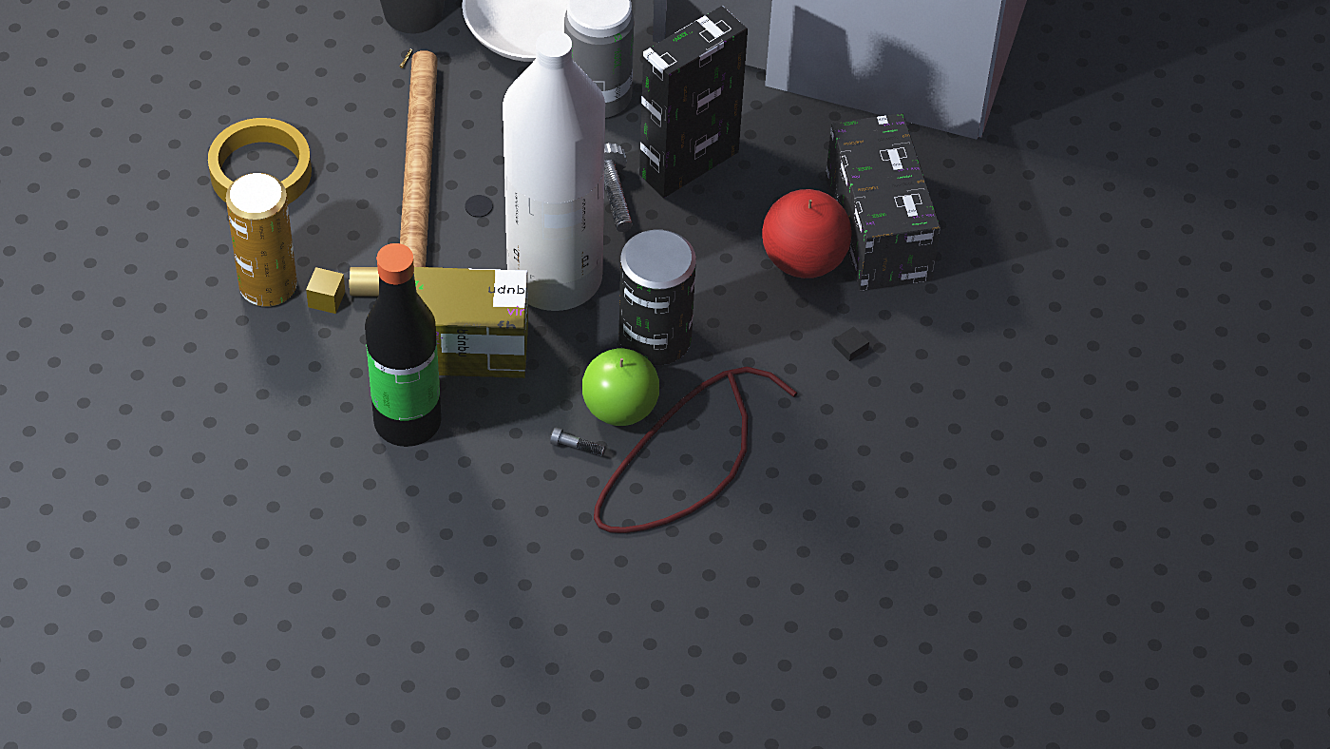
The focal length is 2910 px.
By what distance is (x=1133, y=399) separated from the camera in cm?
261.5

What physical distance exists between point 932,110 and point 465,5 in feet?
1.528

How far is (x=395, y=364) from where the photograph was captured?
2.464 metres

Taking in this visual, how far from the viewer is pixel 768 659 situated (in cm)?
244.6

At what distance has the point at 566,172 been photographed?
249.9cm

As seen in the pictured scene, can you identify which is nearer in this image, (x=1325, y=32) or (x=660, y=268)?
(x=660, y=268)

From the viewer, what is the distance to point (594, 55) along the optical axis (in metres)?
2.713

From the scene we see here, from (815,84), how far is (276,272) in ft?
1.841

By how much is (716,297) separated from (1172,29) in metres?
0.571

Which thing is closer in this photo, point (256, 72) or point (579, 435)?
point (579, 435)

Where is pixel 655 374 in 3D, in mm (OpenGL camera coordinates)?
(-8, 0, -2559)

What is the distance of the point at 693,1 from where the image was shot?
278.0cm

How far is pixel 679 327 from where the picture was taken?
2.582 metres

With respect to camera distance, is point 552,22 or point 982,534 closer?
point 982,534

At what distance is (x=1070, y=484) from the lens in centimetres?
255.9

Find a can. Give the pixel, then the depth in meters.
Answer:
(656, 296), 2.533 meters

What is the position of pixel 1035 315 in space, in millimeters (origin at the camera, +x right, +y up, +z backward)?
(340, 54, -2668)

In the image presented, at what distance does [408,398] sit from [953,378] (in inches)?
19.54
